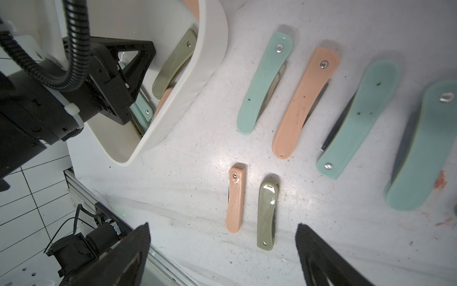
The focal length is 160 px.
Query: Does the ray from the fingers go within 4 centimeters of the mint-green knife seen at 270,69? Answer yes or no.
Result: No
Query: distance from camera to the mint-green knife seen at 270,69? Tell me briefly.
Result: About 15.4 centimeters from the camera.
